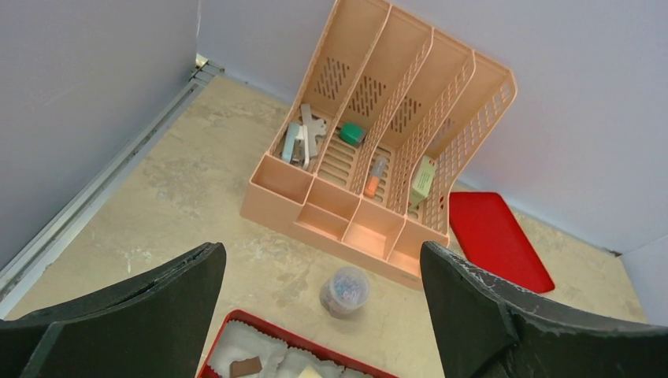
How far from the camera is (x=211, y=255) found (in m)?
0.131

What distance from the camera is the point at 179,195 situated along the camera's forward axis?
515 mm

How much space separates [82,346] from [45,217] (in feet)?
1.677

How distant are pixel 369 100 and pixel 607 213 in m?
0.648

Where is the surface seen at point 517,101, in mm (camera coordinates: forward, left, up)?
(649, -345, 175)

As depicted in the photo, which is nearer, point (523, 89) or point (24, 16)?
point (24, 16)

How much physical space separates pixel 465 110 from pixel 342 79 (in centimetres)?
24.9

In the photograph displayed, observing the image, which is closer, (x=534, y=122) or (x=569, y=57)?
(x=569, y=57)

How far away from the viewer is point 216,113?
25.35 inches

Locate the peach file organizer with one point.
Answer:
(379, 150)

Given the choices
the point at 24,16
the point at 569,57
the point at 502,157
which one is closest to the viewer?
the point at 24,16

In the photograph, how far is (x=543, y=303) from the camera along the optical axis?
0.080 m

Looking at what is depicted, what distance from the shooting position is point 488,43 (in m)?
0.582

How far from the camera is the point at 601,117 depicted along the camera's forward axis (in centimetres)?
63.9

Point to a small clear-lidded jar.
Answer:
(344,290)

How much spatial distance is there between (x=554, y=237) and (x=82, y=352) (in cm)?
95.7

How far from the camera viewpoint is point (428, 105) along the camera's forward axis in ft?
2.192

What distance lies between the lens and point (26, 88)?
35.1 centimetres

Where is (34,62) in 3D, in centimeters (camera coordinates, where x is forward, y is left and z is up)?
(34.9, 31.7, 13.5)
